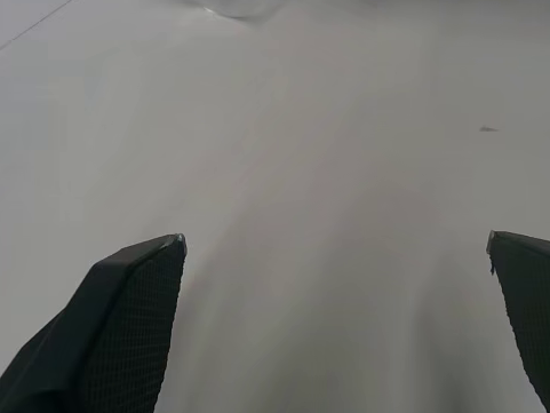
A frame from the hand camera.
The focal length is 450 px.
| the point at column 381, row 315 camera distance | 5.7 in. |
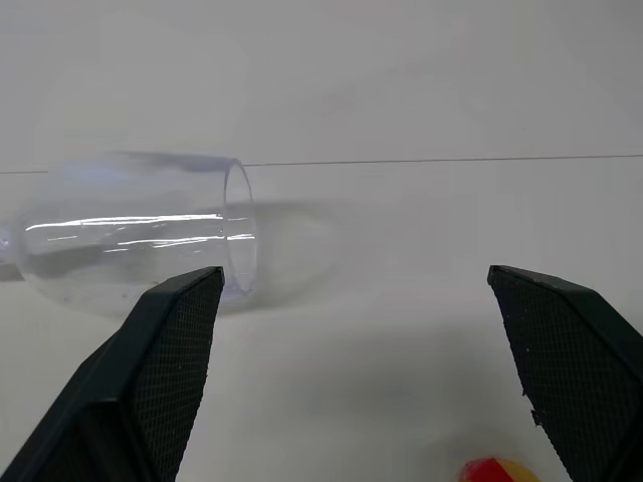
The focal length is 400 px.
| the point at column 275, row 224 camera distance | 8.0 in. |
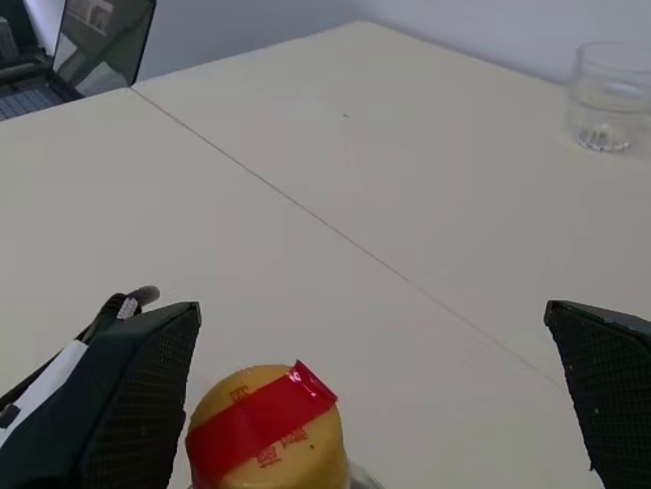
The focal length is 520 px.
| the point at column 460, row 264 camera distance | 14.8 in. |
